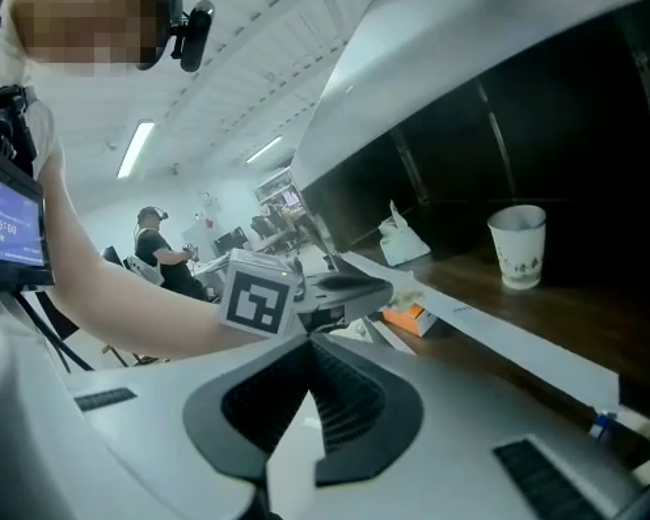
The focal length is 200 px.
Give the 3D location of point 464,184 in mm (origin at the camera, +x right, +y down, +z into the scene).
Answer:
(404, -206, 476)

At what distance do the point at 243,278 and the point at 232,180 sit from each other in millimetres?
4086

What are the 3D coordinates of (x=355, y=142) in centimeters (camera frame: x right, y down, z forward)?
(3.4, -12.5, 18.7)

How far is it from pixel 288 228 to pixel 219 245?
1236mm

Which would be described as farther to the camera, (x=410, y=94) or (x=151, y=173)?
(x=151, y=173)

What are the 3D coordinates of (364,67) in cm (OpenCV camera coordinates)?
(3.3, -14.6, 10.9)

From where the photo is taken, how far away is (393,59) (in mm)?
86

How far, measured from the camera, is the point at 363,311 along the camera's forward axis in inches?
8.42

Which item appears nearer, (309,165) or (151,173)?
(309,165)

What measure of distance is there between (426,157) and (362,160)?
212 millimetres

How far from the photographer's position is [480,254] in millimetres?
286

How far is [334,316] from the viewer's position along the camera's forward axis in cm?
20.2

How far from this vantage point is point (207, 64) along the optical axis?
3.944 feet

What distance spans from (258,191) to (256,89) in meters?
1.91

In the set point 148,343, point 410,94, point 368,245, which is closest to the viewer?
point 410,94

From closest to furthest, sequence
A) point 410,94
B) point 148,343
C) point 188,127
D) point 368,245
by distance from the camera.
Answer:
1. point 410,94
2. point 148,343
3. point 368,245
4. point 188,127

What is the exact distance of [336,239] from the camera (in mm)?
610

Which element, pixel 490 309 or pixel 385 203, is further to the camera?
pixel 385 203

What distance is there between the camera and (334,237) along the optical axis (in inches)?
23.96

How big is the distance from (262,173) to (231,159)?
0.73m

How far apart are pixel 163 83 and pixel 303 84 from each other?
6.172 ft

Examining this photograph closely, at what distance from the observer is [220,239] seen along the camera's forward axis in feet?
9.55

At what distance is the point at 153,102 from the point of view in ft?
4.16
